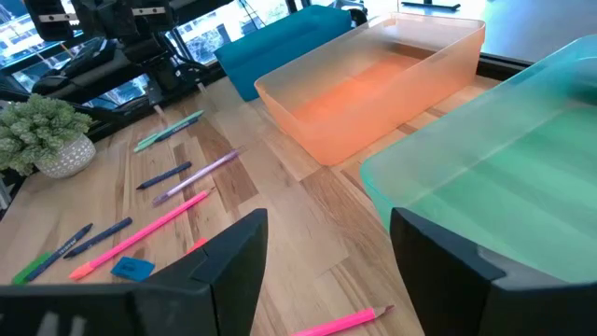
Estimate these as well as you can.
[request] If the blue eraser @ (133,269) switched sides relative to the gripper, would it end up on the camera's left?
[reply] no
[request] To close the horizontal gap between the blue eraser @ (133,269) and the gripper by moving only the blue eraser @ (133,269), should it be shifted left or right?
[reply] right
